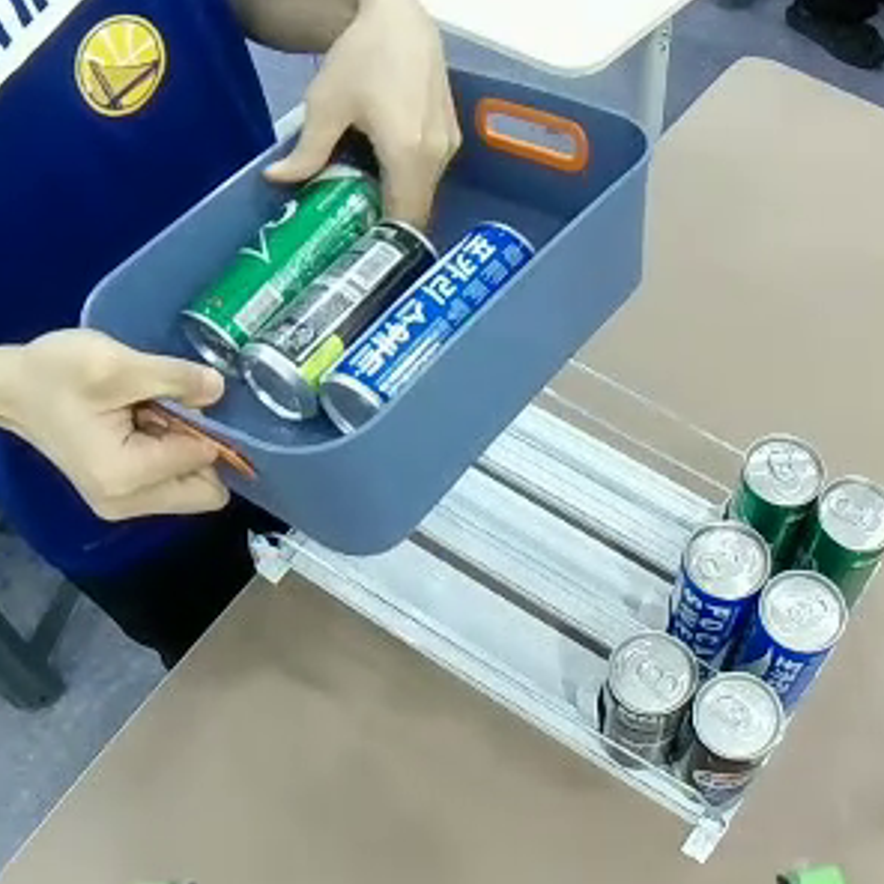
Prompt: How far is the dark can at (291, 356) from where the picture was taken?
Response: 52.2cm

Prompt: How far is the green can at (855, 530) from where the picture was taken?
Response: 61.9cm

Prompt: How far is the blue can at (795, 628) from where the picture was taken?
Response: 59.2cm

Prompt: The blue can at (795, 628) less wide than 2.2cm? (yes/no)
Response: no

